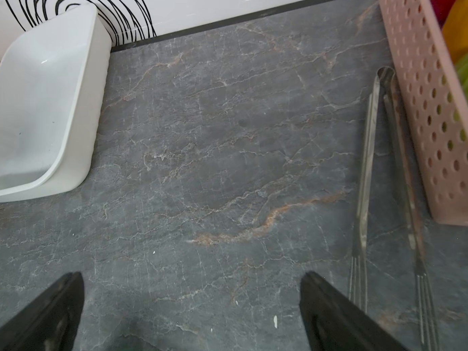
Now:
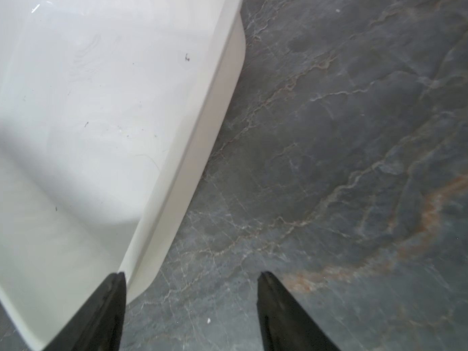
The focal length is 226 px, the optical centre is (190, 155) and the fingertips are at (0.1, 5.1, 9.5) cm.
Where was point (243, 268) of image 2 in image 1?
[180, 227]
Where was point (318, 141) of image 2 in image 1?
[236, 172]
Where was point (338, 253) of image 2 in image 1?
[228, 228]
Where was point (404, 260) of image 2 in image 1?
[254, 237]
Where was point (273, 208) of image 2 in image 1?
[205, 199]
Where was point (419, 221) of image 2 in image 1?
[265, 220]
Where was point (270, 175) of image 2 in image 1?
[209, 183]
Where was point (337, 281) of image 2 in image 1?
[223, 241]
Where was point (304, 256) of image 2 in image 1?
[212, 227]
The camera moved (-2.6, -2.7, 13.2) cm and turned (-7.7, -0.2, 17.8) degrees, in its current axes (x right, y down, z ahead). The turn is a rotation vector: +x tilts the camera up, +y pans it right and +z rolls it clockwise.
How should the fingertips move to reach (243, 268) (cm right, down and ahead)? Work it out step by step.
Match in image 1: (180, 227)
Lens distortion: small
Corrected for the turn = (180, 227) rotated by (7.7, 0.2, -17.8) degrees = (198, 195)
Shift in y = 195 − 268 = -73 px
Pixels from centre = 195 − 155 = 40 px
Depth = (focal length × move down − pixels from centre × move ahead) ÷ shift = (226 × (-2.7) − 40 × 13.2) ÷ (-73) = (-610.2 − 528) ÷ (-73) = -1138.2 ÷ (-73) = 15.6 cm
Right of the camera ≈ 3.7 cm
Down from the camera ≈ 7.3 cm
From the fingertips = (right, down, depth) − fingertips = (3.7, 7.3, 15.6) − (0.1, 5.1, 9.5) = (3.6, 2.2, 6.1) cm
Between the fingers? no
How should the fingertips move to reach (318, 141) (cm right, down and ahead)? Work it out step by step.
Match in image 1: (236, 172)
Lens distortion: small
Corrected for the turn = (236, 172) rotated by (7.7, 0.2, -17.8) degrees = (235, 127)
Shift in x = 235 − 318 = -83 px
Pixels from centre = 235 − 190 = 45 px
Depth = (focal length × move right − pixels from centre × move ahead) ÷ shift = (226 × (-2.6) − 45 × 13.2) ÷ (-83) = (-587.6 − 594) ÷ (-83) = -1181.6 ÷ (-83) = 14.2 cm
Right of the camera = (x − centre x) × depth ÷ focal length = (318 − 190) × 14.2 ÷ 226 = 8.0 cm
Down from the camera = (y − centre y) × depth ÷ focal length = (141 − 155) × 14.2 ÷ 226 = -0.9 cm
From the fingertips = (right, down, depth) − fingertips = (8.0, -0.9, 14.2) − (0.1, 5.1, 9.5) = (7.9, -6.0, 4.7) cm
Between the fingers? no
